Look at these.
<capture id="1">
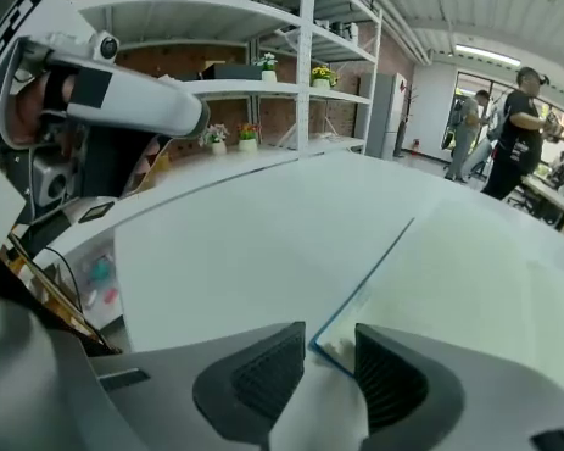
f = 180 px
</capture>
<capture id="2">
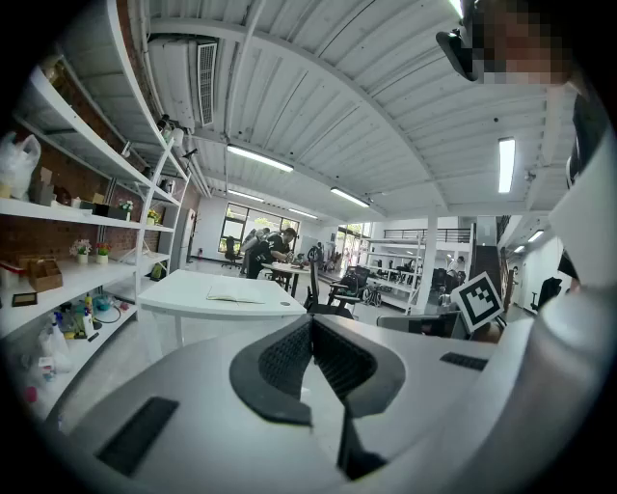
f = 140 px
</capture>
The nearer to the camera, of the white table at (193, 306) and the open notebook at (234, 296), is the white table.
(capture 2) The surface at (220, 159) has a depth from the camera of 295.3cm.
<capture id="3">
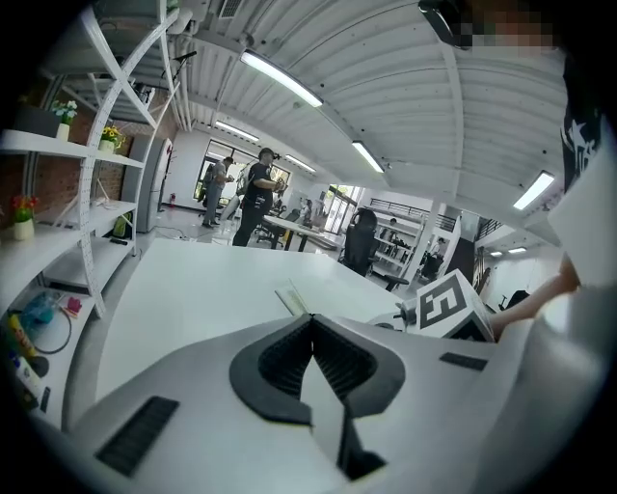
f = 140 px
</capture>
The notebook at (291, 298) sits 33.0cm from the camera.
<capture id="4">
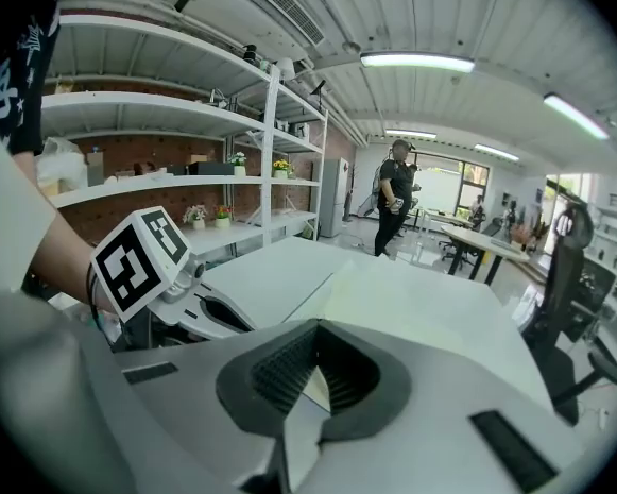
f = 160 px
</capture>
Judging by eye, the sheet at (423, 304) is 31.2cm from the camera.
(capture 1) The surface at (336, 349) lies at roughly 9.6cm from the camera.
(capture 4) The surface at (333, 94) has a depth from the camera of 246.3cm.
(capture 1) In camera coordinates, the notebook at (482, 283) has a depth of 10.7cm.
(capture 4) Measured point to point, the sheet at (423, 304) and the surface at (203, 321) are 41.6cm apart.
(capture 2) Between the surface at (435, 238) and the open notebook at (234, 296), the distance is 436.5cm.
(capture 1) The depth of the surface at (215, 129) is 116.0cm.
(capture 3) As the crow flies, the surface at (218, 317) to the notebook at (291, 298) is 16.6cm.
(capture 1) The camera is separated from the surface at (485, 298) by 9.4cm.
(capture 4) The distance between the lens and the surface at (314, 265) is 48.2cm.
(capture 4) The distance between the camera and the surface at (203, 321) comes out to 13.4cm.
